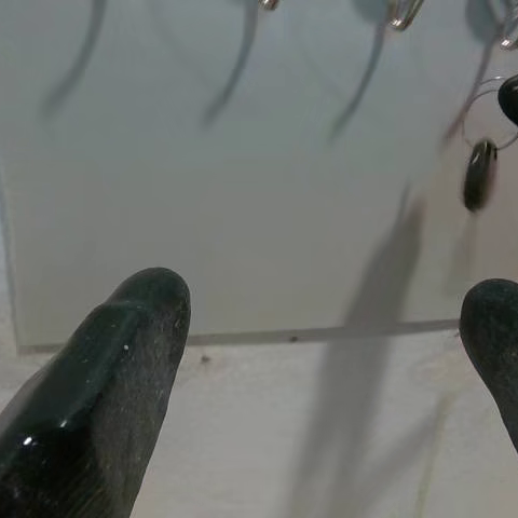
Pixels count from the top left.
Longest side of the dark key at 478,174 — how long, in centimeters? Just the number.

4.1

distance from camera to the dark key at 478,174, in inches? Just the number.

9.9

